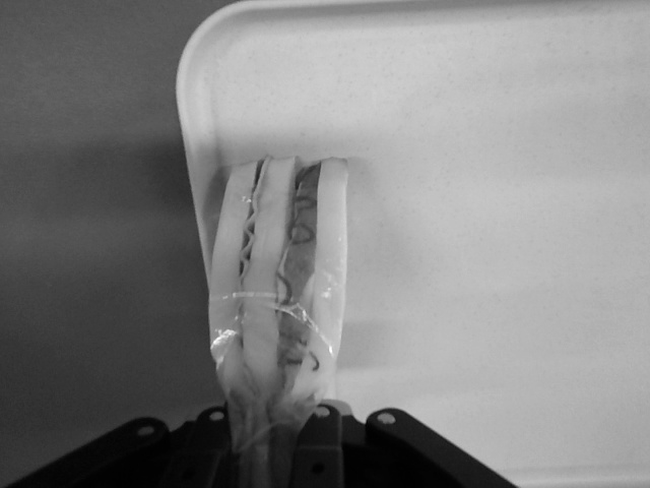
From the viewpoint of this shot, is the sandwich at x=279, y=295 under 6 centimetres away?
no

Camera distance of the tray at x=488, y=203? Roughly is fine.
roughly 18 centimetres

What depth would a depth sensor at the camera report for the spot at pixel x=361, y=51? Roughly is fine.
roughly 16 centimetres

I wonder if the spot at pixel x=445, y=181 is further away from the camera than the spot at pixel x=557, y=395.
no

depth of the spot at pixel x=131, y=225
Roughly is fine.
roughly 19 centimetres

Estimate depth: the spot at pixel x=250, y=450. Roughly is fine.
roughly 12 centimetres

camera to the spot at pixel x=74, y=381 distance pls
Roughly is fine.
roughly 22 centimetres

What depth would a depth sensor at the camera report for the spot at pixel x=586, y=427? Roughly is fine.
roughly 22 centimetres

